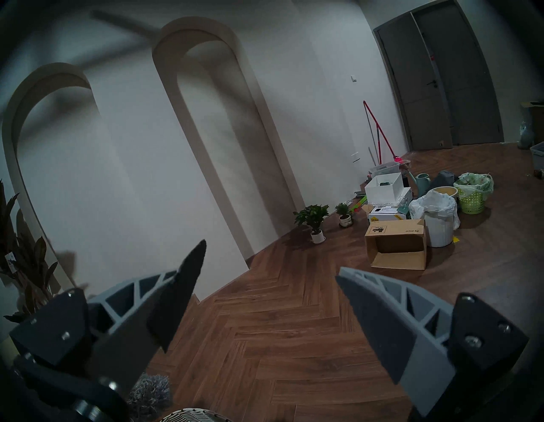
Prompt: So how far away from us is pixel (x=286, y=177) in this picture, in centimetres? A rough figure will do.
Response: 213

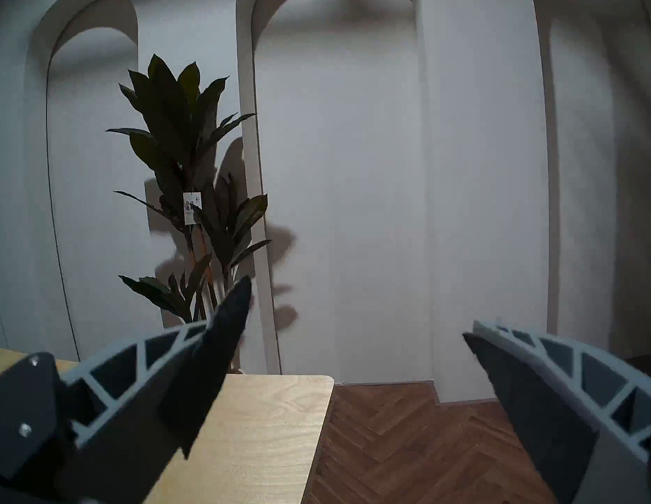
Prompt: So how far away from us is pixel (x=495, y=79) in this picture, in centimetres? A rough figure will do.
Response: 125

